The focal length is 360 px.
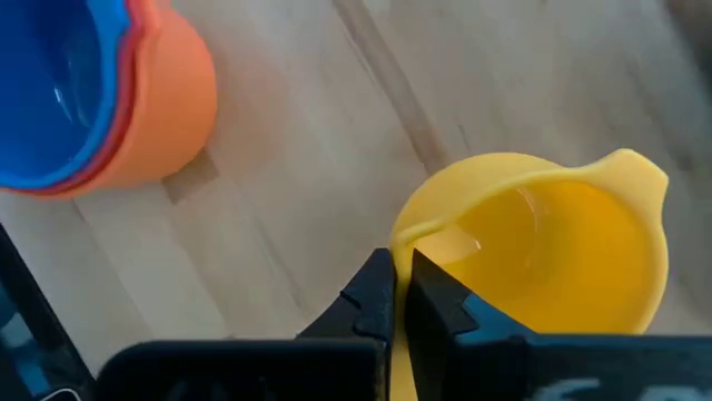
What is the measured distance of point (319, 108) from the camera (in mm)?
155

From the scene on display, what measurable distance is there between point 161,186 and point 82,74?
0.057 meters

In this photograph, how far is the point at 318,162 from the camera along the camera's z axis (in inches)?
6.22

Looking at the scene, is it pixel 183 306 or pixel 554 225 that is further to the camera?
pixel 183 306

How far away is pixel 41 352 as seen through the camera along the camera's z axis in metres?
0.199

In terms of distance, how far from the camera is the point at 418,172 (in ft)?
0.491

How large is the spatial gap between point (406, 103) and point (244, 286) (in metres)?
0.114

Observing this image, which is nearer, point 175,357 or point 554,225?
point 175,357

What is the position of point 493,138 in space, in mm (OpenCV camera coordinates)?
(51, -25, 143)

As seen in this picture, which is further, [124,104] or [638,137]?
[638,137]

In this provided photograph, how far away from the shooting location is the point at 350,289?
0.077 m

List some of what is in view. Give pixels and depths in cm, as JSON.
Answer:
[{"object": "yellow cup", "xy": [556, 251], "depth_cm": 12.4}]

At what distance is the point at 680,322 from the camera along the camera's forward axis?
138 millimetres

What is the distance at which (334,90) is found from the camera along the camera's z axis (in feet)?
0.501

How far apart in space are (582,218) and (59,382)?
265 mm

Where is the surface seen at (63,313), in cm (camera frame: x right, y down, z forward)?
(-16.6, 6.2, 19.8)

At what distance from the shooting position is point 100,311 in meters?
0.193

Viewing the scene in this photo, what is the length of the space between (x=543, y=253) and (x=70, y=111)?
202 mm
